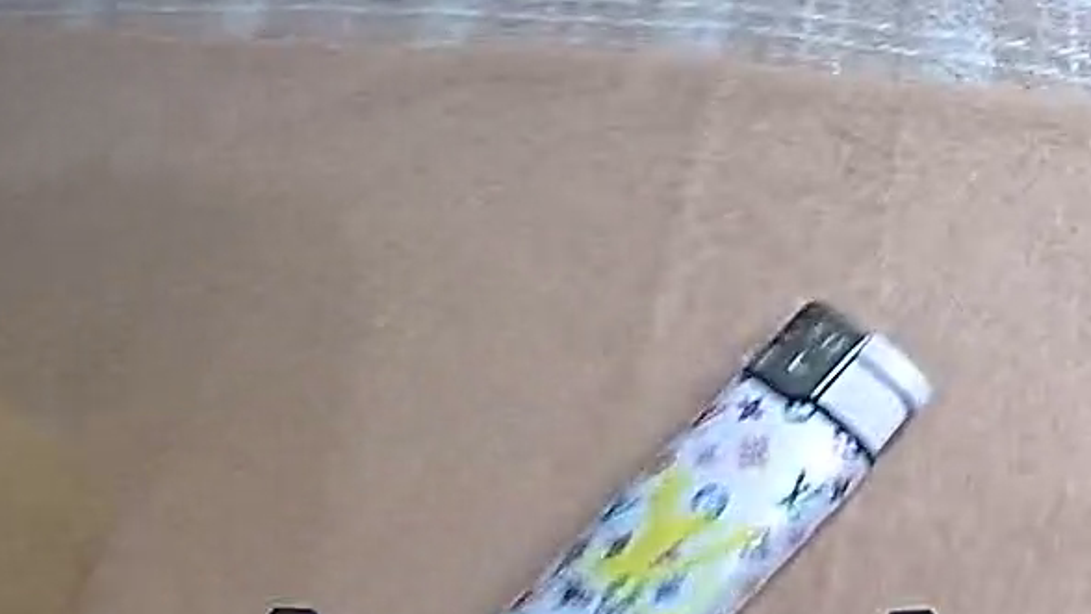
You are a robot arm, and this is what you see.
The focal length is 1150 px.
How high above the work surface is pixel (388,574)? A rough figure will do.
0 inches
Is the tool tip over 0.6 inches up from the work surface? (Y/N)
Y
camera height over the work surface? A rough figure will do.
6 inches
